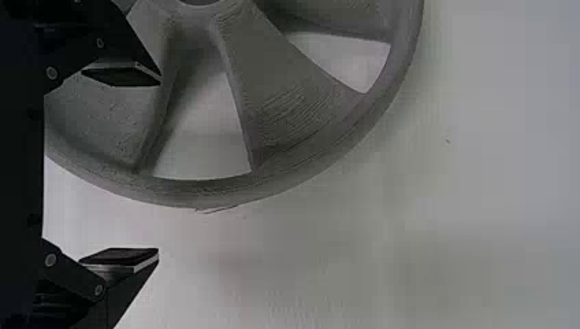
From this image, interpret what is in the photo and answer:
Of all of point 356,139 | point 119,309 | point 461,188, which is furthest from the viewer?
point 461,188

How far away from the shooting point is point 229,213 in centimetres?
20.6

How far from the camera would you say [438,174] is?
21.2 cm

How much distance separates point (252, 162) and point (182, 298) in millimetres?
102

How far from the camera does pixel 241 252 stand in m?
0.20

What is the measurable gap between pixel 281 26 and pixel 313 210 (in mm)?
141

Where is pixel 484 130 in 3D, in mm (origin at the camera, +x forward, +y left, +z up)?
(218, -144, 27)

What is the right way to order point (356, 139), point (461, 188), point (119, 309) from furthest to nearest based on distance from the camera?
point (461, 188)
point (356, 139)
point (119, 309)

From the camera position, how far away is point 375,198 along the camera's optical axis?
0.21 m

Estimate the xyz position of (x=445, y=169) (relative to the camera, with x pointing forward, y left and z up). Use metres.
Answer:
(0.213, -0.111, -0.001)

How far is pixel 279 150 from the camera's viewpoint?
19.8cm

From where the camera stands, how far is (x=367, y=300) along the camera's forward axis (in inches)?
7.72

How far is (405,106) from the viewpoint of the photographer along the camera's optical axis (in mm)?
222

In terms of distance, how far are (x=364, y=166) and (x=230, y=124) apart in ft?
0.33

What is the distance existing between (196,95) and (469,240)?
0.726 ft

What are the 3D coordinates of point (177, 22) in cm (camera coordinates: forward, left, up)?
(19.1, 7.4, 9.4)

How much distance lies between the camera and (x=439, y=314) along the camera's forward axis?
0.20 m

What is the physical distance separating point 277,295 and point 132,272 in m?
0.10

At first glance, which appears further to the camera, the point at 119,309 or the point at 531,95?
the point at 531,95

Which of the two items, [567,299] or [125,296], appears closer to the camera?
[125,296]

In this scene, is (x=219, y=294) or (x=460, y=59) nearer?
(x=219, y=294)

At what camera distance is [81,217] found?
8.08 inches

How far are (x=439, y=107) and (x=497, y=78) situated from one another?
0.05m
